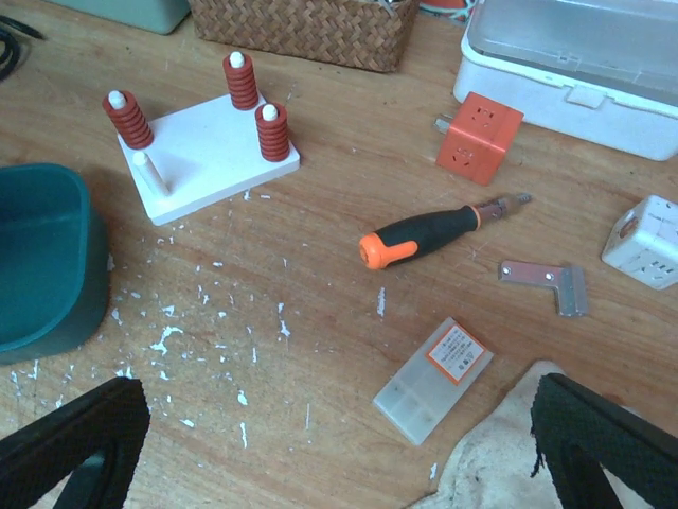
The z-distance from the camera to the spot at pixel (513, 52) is 40.5 cm.
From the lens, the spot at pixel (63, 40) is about 51.5 cm away.
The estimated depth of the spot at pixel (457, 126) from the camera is 39.3 cm.
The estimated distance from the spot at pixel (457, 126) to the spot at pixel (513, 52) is 10.0 cm.
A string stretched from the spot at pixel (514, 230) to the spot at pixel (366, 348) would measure 19.4 cm.
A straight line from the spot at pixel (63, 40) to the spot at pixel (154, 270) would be 36.2 cm long.
